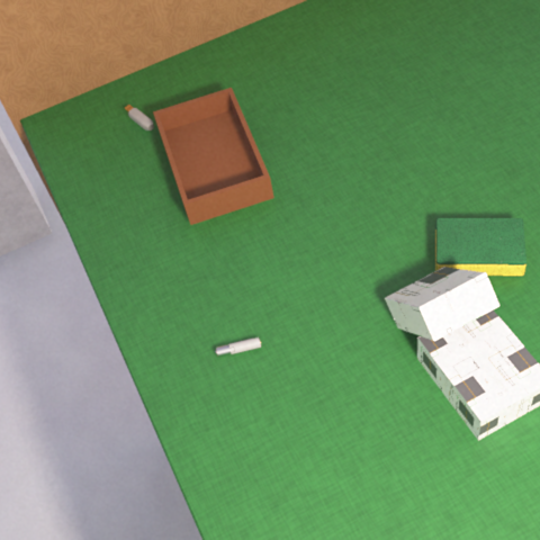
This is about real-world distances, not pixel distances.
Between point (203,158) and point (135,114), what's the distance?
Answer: ~11.7 centimetres
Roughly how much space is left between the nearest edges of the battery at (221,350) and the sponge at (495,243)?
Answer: ~19.3 centimetres
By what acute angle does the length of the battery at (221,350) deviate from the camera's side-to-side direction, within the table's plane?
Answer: ~11 degrees
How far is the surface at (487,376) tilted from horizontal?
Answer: ~0 degrees
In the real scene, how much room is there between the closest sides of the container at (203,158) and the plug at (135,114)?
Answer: ~1.0 centimetres
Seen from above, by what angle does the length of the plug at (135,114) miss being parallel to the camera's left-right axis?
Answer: ~48 degrees
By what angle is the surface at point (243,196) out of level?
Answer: ~90 degrees
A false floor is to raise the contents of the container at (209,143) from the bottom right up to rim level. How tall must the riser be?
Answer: ~3.0 centimetres
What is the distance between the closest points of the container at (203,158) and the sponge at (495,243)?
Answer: ~18.6 centimetres
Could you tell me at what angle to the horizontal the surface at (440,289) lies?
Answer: ~45 degrees
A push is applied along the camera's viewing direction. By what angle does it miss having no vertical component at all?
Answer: ~53 degrees
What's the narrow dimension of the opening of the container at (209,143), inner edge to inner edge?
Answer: ~8.8 centimetres
